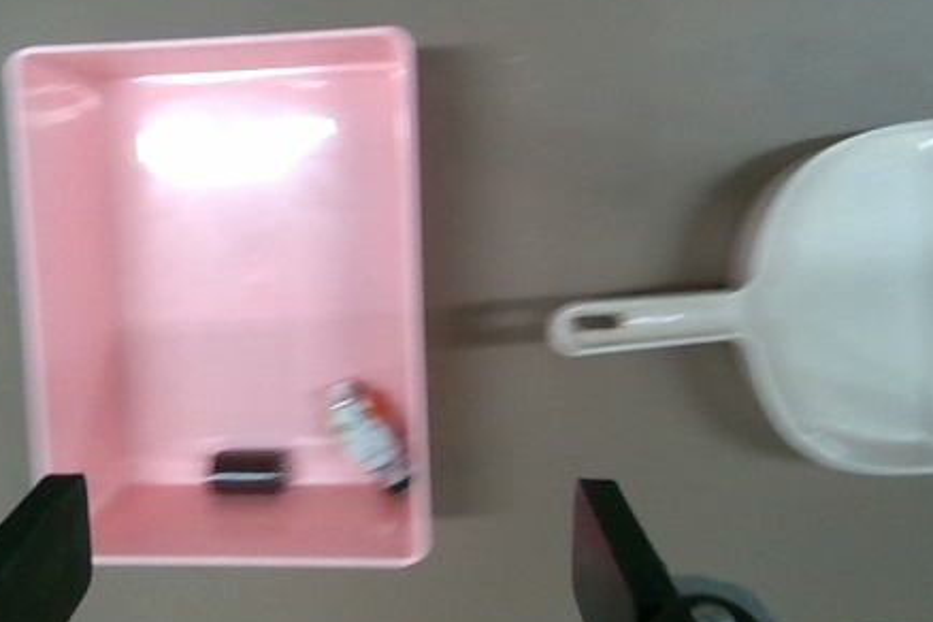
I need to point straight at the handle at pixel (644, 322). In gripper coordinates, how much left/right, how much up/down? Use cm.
17.9 centimetres right; 4.0 centimetres down.
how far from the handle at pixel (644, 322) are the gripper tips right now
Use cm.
About 41.3 centimetres.
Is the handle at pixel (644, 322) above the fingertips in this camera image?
Yes.
